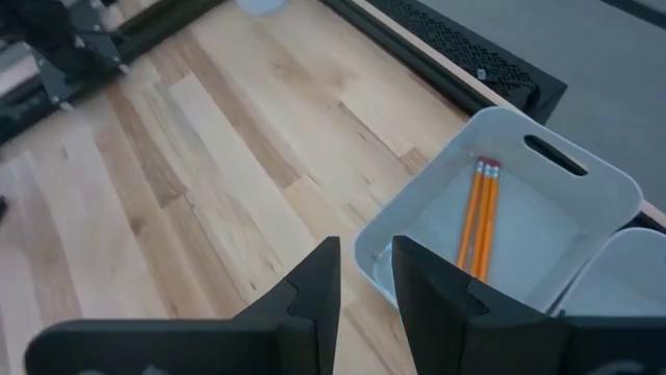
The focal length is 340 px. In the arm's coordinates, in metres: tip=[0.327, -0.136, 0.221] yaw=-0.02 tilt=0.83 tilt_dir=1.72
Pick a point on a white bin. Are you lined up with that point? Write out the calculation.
White bin: at (563, 209)
Spot straight below the gripper: (388, 316)
Gap right in the image ≈ 0.173 m
Gap up in the image ≈ 0.093 m
Image right, in the arm's axes = (cos(yaw), sin(yaw)) = (cos(-0.02), sin(-0.02)) = (1.000, -0.020)
Image up, in the arm's axes = (-sin(yaw), cos(yaw)) = (0.020, 1.000)
Move = gap right · image right + gap up · image up = 0.173 · (1.000, -0.020) + 0.093 · (0.020, 1.000) = (0.175, 0.090) m
Target = tip + move = (0.327, -0.136) + (0.175, 0.090) = (0.502, -0.046) m
Distance to move = √(0.175² + 0.090²) = 0.197 m
Lined up (within 0.02 m)? 0.197 ≥ 0.02, so no
